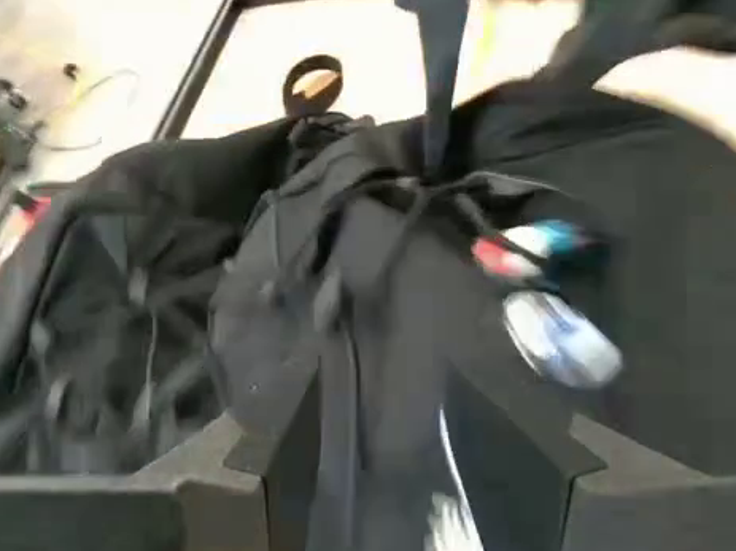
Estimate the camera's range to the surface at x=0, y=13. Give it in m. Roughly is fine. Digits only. 3.2
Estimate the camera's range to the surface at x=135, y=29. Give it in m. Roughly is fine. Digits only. 2.6
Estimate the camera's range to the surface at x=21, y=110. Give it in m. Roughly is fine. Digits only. 2.6
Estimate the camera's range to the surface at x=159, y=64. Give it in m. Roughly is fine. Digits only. 2.4
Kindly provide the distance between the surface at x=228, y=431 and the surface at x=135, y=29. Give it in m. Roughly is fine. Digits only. 3.1
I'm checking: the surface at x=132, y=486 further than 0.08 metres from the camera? No.
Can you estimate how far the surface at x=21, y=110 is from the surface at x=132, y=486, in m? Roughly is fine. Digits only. 3.3
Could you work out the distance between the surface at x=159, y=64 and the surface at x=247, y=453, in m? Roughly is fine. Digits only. 2.8
